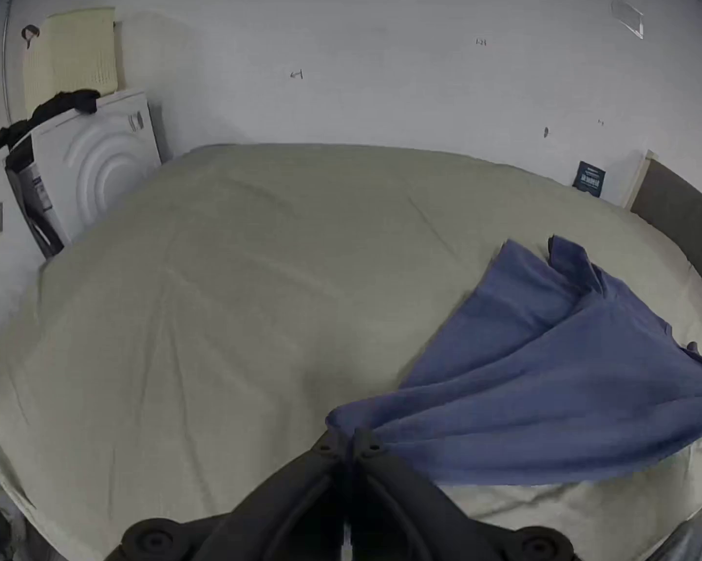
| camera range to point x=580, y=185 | 919 mm |
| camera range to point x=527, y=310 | 289 mm |
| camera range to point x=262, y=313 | 286 mm |
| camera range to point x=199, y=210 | 479 mm |
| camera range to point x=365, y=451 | 81 mm |
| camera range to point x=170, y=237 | 409 mm |
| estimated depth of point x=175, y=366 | 231 mm |
